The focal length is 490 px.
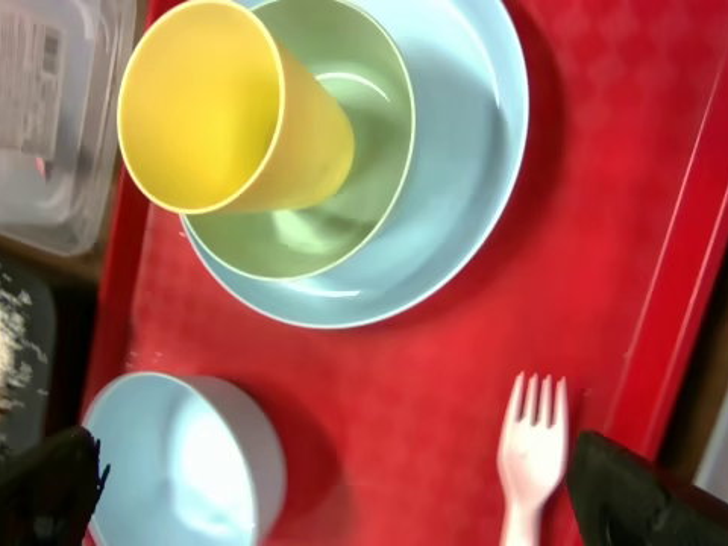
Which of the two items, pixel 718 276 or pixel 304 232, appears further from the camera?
pixel 304 232

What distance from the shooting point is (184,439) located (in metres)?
0.291

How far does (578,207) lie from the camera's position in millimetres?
209

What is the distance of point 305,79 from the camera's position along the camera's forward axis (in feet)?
0.571

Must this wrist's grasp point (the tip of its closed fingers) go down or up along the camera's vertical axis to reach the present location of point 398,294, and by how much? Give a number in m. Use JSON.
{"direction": "up", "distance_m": 0.025}

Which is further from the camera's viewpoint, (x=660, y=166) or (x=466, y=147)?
(x=466, y=147)

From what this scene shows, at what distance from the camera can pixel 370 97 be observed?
240 mm

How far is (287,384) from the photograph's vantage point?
0.863ft

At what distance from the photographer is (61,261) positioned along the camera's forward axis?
333 millimetres

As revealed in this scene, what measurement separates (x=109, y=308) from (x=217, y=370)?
8.5 cm

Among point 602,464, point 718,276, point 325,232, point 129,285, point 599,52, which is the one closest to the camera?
point 602,464

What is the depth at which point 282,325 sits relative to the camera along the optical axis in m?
0.264

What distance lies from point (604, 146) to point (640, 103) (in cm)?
2.0

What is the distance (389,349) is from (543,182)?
0.103 m

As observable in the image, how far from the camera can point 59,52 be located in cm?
28.3

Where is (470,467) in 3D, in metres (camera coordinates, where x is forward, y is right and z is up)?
(0.227, 0.048, -0.089)

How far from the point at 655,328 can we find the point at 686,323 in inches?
0.49

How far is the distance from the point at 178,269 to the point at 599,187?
0.747ft

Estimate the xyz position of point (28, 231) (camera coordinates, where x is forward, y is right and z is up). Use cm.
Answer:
(33.4, -24.0, 3.0)

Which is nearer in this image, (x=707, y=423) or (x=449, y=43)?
(x=707, y=423)

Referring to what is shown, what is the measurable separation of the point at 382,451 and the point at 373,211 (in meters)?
0.117

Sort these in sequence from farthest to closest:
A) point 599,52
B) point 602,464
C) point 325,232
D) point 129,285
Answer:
point 129,285
point 325,232
point 599,52
point 602,464

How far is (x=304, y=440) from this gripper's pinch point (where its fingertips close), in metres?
0.175

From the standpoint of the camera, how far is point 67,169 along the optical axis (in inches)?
12.20

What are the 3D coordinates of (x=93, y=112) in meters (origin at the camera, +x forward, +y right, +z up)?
(0.310, -0.178, 0.105)

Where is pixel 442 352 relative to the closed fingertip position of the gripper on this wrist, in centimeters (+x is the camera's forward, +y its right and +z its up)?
(13.7, 4.2, -0.2)

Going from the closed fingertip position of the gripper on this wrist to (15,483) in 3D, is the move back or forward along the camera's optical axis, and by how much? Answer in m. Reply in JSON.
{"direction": "back", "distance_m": 0.027}
